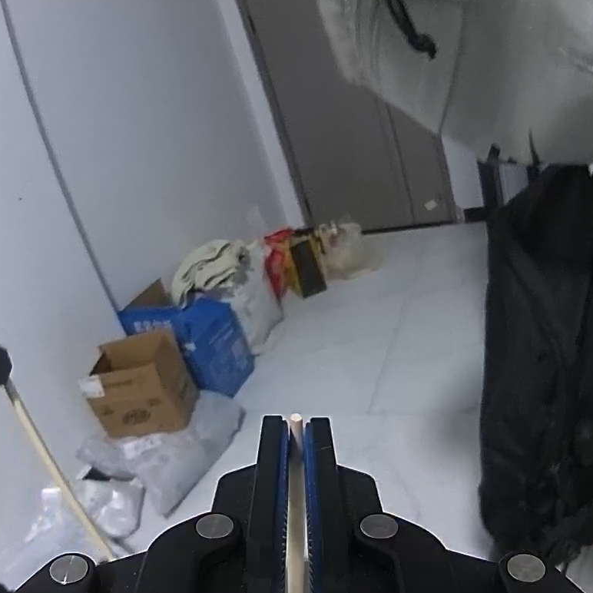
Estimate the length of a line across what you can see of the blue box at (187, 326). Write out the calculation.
True size ~ 45.3 cm
Edges: (142, 292), (249, 373)
Apparent size = sqrt((249 - 142)**2 + (373 - 292)**2) = 134 px
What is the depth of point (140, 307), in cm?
142.5
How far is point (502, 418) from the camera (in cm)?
38.0
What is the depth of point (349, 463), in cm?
112.6
